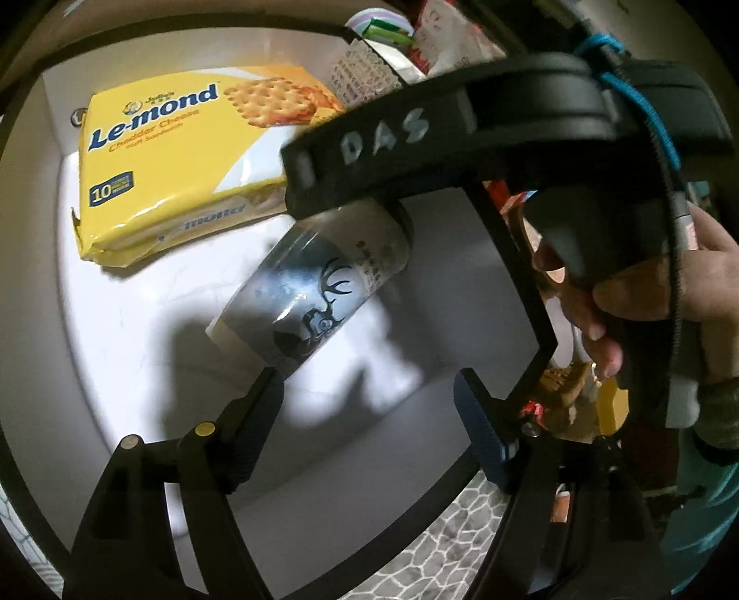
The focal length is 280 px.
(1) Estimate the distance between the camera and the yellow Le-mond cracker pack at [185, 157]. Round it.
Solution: 0.12 metres
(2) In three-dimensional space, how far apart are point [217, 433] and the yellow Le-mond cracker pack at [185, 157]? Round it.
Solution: 0.14 metres
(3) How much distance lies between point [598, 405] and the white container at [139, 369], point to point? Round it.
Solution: 0.47 metres
